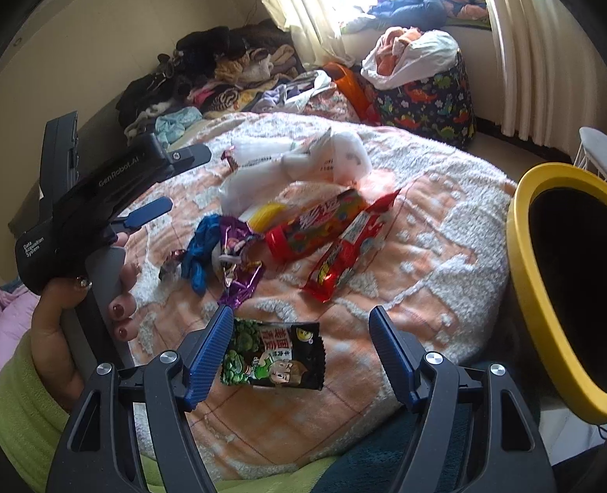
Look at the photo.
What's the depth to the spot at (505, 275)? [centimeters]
15.6

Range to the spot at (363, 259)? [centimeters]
18.3

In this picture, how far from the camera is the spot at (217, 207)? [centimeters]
31.0

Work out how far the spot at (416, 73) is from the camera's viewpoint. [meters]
0.696

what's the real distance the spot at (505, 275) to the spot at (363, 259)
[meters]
0.138

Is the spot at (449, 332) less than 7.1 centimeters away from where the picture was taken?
Nope

